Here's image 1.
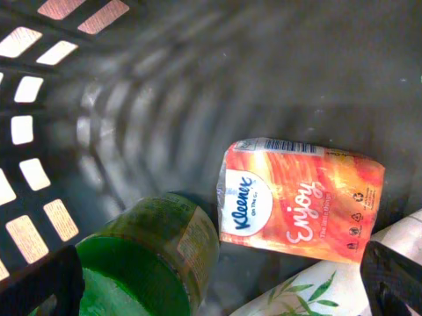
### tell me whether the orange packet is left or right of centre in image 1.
Right.

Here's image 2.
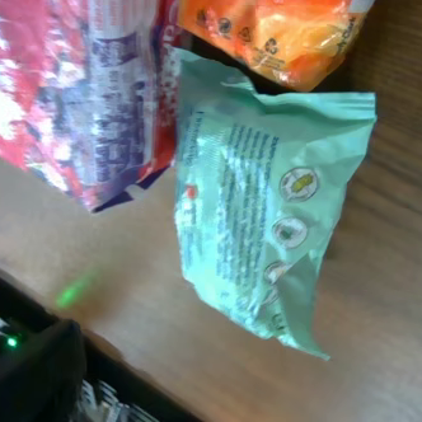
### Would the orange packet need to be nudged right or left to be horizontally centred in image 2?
Left.

